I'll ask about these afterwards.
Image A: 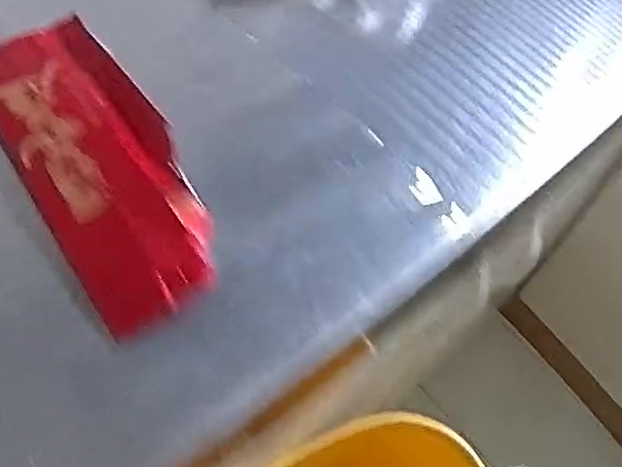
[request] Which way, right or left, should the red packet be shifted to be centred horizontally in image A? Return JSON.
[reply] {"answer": "right"}
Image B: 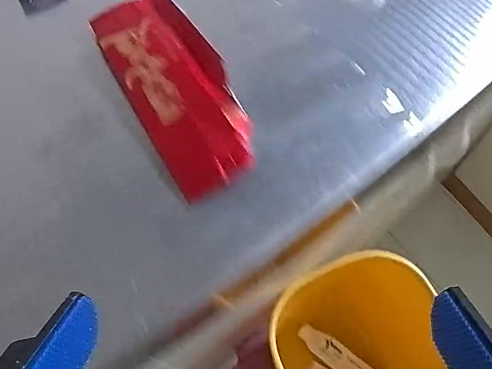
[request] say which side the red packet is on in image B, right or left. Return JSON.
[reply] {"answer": "left"}
